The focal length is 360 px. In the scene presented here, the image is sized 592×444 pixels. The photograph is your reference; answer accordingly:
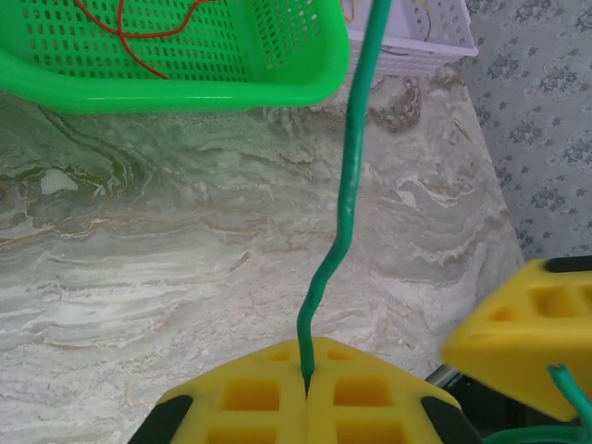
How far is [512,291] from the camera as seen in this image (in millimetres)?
104

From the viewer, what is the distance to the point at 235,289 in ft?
1.012

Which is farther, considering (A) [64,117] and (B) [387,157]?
(B) [387,157]

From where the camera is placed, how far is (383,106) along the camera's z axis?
1.503 feet

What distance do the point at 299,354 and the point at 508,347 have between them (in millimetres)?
57

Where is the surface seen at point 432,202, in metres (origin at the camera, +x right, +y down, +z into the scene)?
(0.173, -0.027, 0.476)

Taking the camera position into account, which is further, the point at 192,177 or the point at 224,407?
the point at 192,177

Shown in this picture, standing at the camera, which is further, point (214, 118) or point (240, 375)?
point (214, 118)

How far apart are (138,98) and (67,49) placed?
0.413ft

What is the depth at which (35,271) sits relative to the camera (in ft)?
0.773

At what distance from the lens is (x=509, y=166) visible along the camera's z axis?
24.69 inches

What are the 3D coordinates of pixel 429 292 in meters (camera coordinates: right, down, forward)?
(0.157, 0.085, 0.441)

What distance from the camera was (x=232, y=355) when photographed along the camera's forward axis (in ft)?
0.972

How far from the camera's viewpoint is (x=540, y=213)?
606 millimetres

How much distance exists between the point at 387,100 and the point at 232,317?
1.091 ft

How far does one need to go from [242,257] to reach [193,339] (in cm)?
7.7

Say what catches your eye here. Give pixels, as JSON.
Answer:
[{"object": "green cable", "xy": [350, 186]}]

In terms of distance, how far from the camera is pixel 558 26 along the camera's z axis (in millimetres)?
526
